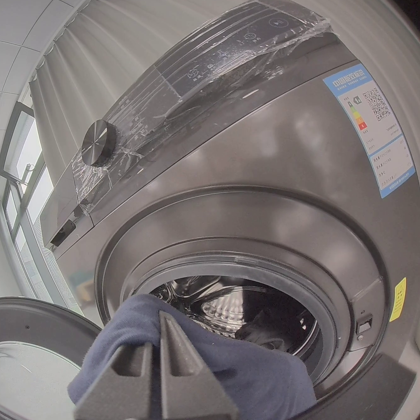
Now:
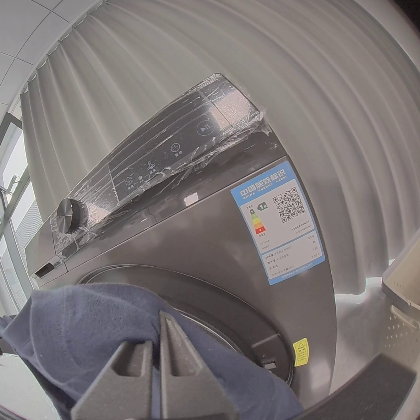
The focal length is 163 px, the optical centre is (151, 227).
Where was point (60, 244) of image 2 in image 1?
[85, 188]
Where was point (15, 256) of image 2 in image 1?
[33, 247]
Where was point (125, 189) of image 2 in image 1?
[189, 82]
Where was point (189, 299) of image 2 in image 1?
[287, 234]
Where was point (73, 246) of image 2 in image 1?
[105, 184]
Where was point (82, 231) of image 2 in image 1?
[120, 154]
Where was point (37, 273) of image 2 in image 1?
[54, 241]
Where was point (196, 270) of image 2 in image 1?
[302, 182]
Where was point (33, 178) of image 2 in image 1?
[48, 160]
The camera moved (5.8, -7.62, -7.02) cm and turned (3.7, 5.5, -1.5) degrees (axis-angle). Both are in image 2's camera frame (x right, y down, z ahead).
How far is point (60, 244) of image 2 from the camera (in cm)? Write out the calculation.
Same point in image 1: (85, 188)
Lens distortion: too large to triangulate
Depth by eye ≈ 28.3 cm
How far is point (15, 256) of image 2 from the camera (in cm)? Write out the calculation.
Same point in image 1: (33, 247)
Lens distortion: too large to triangulate
Depth by eye ≈ 195.7 cm
